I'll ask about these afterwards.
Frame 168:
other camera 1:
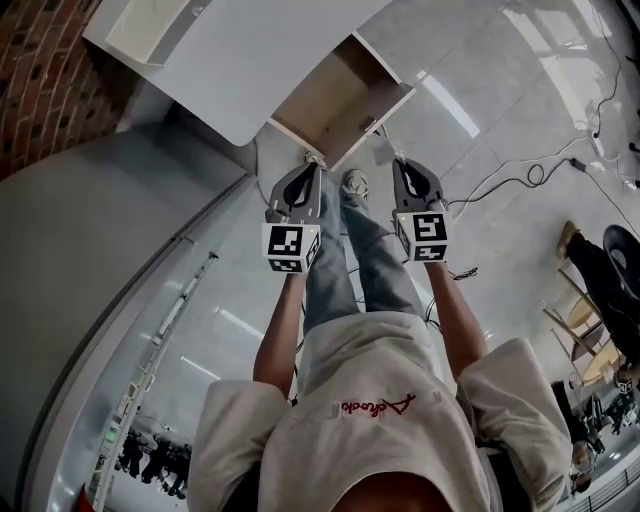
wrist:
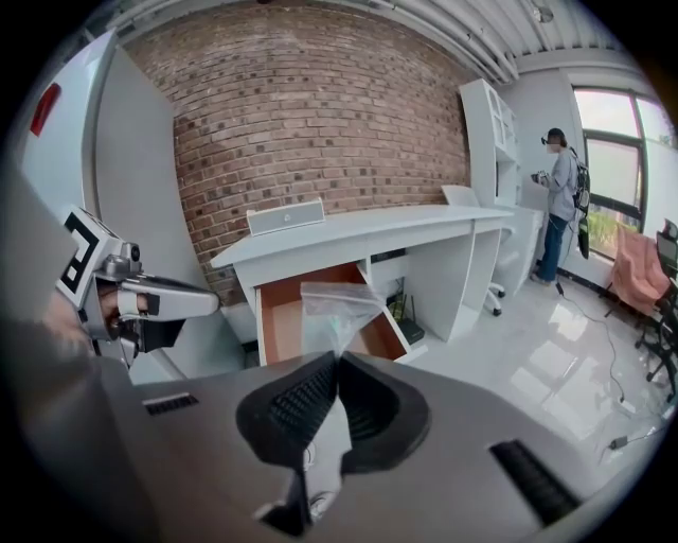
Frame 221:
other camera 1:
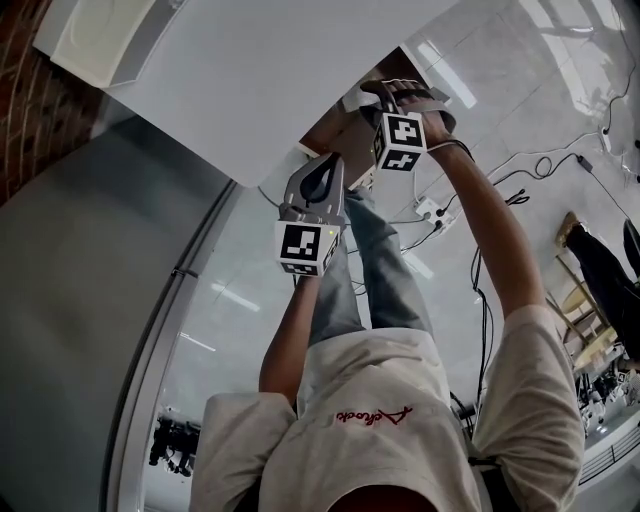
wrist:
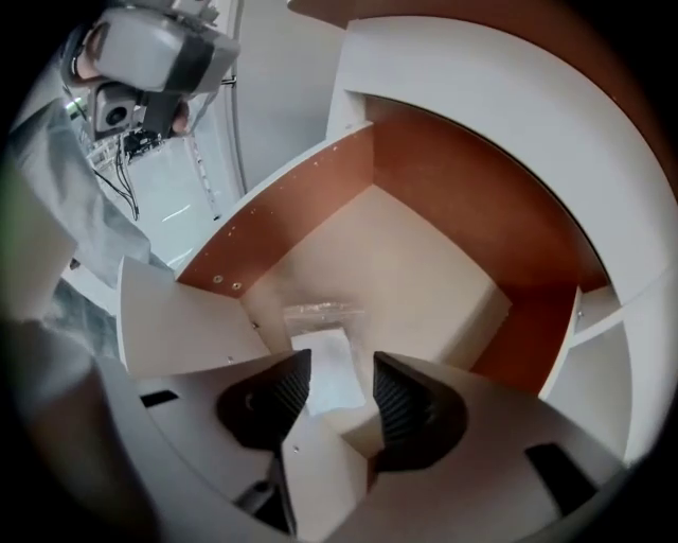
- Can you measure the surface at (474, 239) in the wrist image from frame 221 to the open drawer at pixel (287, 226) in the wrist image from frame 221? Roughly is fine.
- roughly 9 inches
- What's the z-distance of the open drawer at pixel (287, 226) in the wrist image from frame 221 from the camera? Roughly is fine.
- roughly 7 inches
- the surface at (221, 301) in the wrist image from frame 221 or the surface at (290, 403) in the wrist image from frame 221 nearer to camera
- the surface at (290, 403) in the wrist image from frame 221
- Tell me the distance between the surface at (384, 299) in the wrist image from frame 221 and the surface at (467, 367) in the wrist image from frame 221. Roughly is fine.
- roughly 5 inches
